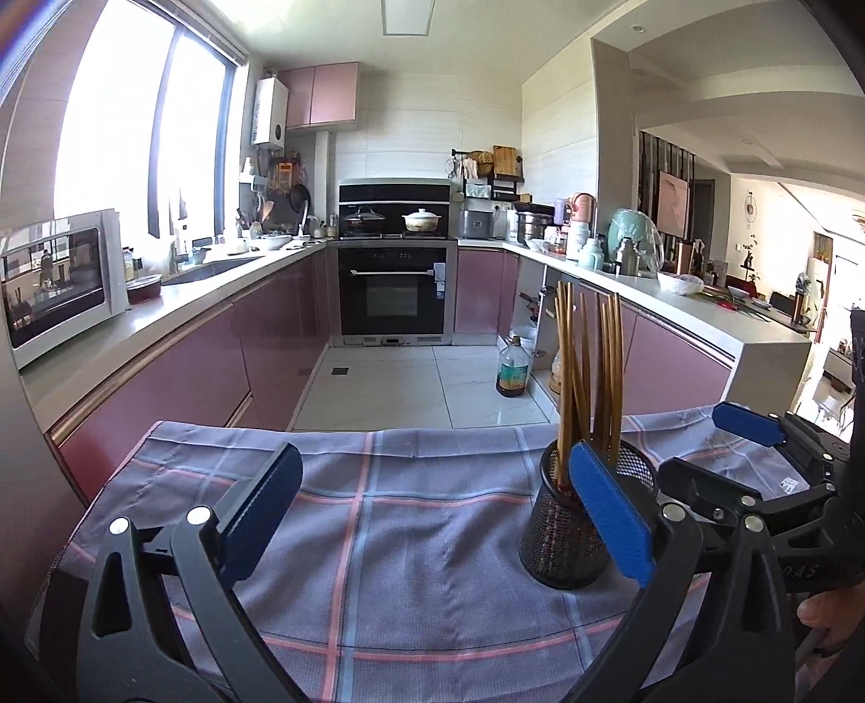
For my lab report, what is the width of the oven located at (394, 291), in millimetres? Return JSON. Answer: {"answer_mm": 817}
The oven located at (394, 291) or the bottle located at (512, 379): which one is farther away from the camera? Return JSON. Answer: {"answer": "oven"}
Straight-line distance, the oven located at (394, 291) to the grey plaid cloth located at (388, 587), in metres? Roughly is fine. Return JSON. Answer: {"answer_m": 2.21}
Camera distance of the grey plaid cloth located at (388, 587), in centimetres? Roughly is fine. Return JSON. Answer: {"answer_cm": 20}
